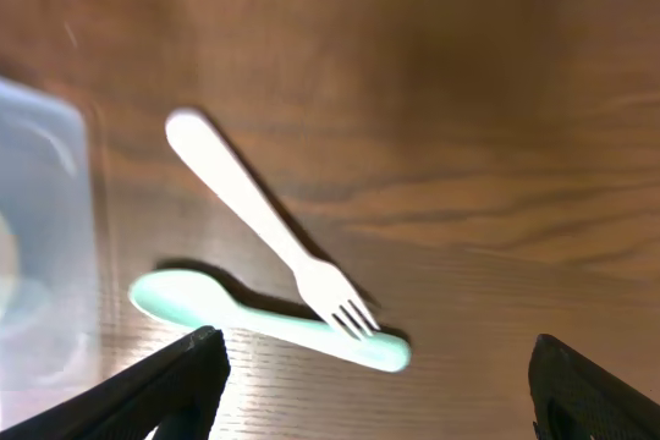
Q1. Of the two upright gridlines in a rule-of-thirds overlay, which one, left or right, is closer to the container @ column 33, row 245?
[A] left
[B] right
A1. A

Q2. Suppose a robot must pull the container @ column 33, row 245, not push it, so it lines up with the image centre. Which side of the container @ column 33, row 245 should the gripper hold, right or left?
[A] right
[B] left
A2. A

